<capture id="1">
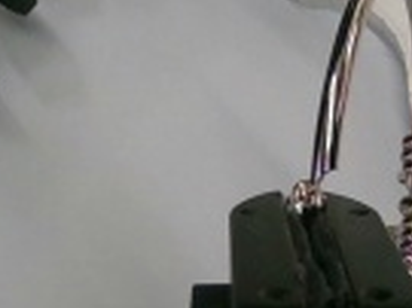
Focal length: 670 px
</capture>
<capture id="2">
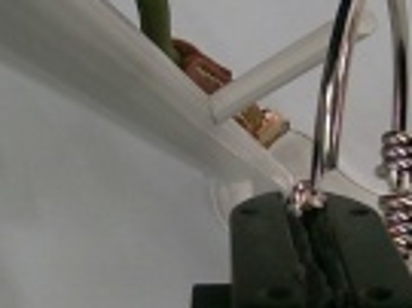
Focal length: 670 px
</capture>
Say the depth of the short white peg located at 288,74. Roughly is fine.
Roughly 16 cm.

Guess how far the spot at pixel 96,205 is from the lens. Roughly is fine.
Around 34 cm.

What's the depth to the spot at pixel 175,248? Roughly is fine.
Maybe 32 cm.

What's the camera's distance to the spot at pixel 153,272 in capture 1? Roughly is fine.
34 cm from the camera.

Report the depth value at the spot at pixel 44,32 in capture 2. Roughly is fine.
Close to 11 cm.

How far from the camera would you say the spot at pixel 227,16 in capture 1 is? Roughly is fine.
Looks like 37 cm.

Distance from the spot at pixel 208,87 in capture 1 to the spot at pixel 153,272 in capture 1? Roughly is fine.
Just about 10 cm.

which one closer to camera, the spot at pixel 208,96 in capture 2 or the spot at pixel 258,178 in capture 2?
The spot at pixel 208,96 in capture 2 is closer to the camera.

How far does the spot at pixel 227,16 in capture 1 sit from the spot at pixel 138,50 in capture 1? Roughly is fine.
Close to 5 cm.

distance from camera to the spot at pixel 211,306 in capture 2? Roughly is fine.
9 cm.

